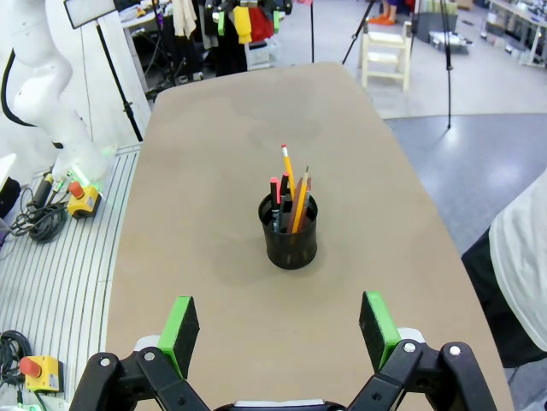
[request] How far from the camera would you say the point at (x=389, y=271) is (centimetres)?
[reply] 45.8 cm.
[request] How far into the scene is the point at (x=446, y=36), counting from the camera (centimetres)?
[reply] 167.4 cm.
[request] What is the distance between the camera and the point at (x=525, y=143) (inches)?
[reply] 77.5 in.
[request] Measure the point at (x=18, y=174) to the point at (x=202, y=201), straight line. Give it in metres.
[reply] 1.781 m.
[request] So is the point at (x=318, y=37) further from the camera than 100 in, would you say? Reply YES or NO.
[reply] YES.
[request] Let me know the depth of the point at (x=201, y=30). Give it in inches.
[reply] 66.8 in.
